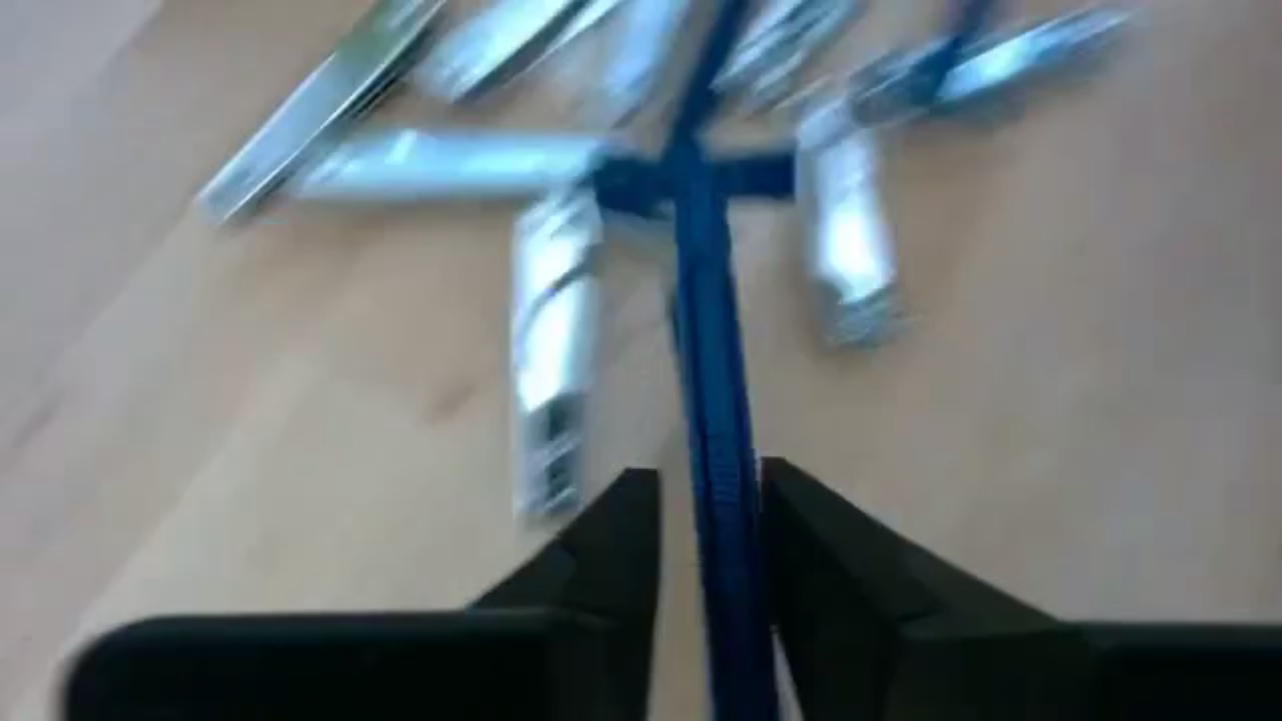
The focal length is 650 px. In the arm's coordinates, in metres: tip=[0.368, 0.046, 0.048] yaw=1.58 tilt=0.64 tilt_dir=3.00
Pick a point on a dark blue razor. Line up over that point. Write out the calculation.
Dark blue razor: pixel (706, 341)
Spot straight below the gripper: (706, 480)
Gap right in the picture ~ 0.000 m
Gap up in the picture ~ 0.023 m
Picture right, in the arm's axes = (cos(yaw), sin(yaw)) = (cos(1.58), sin(1.58)) = (-0.009, 1.000)
Picture up, in the arm's axes = (-sin(yaw), cos(yaw)) = (-1.000, -0.009)
Move = gap right * picture right + gap up * picture up = 0.000 * (-0.009, 1.000) + 0.023 * (-1.000, -0.009) = (-0.023, 0.000) m
New position = tip + move = (0.368, 0.046) + (-0.023, 0.000) = (0.345, 0.046) m
Length of the move = sqrt((-0.023)**2 + 0.000**2) = 0.023 m
Lined up already (within 0.02 m)? 0.023 >= 0.02, so no
